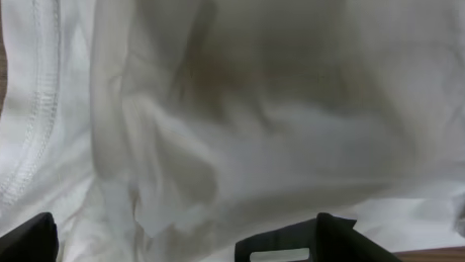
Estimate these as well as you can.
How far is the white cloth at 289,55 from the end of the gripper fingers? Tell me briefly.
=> Estimated at 3.9 inches.
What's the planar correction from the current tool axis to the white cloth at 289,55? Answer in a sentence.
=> It's 1.9 inches to the right and 1.1 inches up in the gripper's frame.
